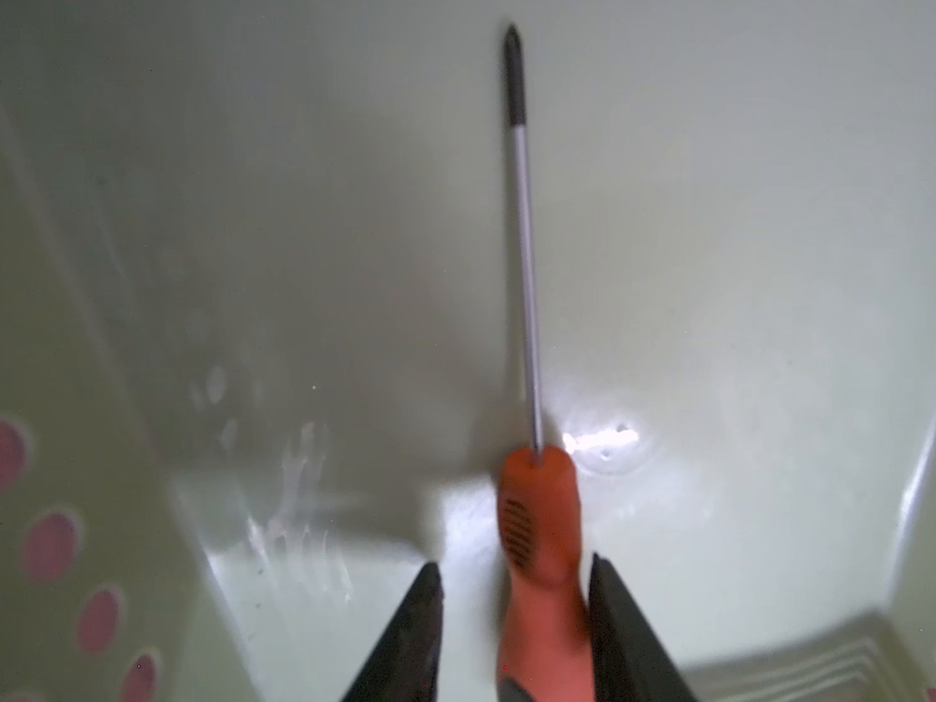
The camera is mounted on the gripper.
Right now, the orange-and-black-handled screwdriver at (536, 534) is 0.016 m from the gripper tips.
